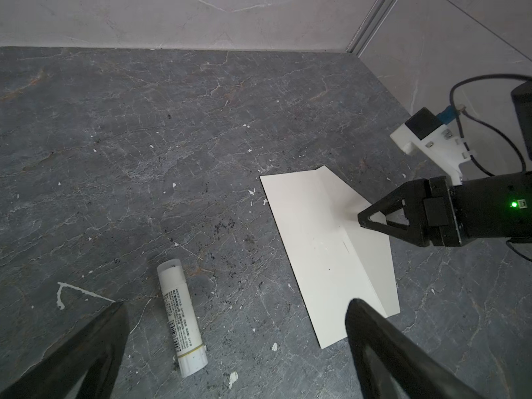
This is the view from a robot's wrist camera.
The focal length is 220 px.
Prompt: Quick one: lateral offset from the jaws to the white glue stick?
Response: left by 5.1 centimetres

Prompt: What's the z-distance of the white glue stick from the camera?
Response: 21.2 centimetres

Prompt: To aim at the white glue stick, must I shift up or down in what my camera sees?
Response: down

